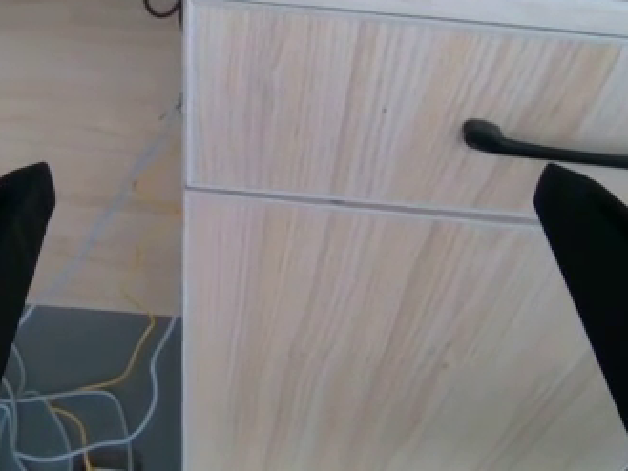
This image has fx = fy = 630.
Operator: What distance separates pixel column 325, row 27 from the camera? In centimeters, please.
Robot: 32.0 centimetres
Operator: Say the depth of pixel column 352, row 441. In centimeters, please.
Robot: 64.2 centimetres
Operator: Which has the lower depth value, the drawer handle near column 575, row 149 or pixel column 123, row 286?
Robot: the drawer handle near column 575, row 149
Operator: Hey, which is nearer the camera, pixel column 130, row 27 or pixel column 218, row 222?
Robot: pixel column 218, row 222
Operator: Give the depth of pixel column 493, row 250 relative to the camera. In centimeters, please.
Robot: 44.3 centimetres
Operator: In the actual world, the drawer handle near column 575, row 149 is how far from pixel column 325, row 27? In centimeters, please.
Robot: 17.1 centimetres
